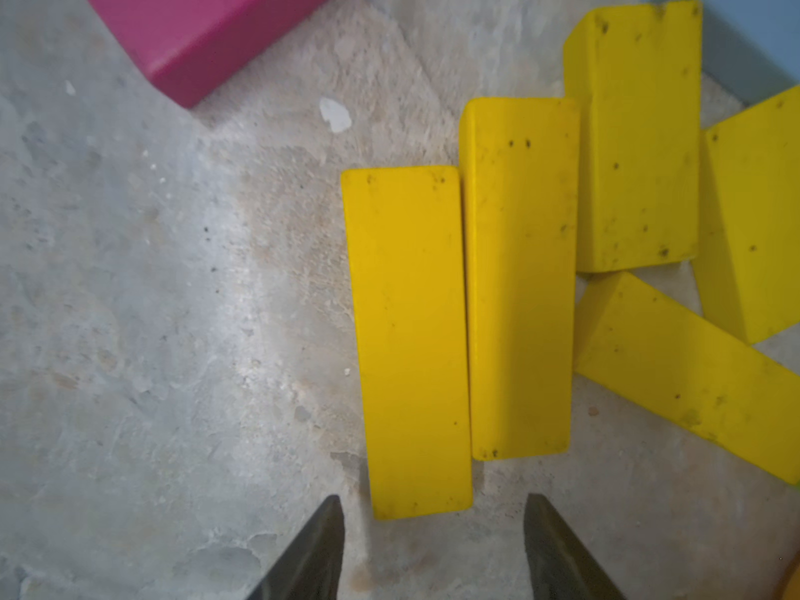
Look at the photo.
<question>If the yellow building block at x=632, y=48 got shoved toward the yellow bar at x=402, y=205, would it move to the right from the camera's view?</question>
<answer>no</answer>
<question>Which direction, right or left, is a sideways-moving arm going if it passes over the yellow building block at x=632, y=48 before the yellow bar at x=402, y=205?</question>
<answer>left</answer>
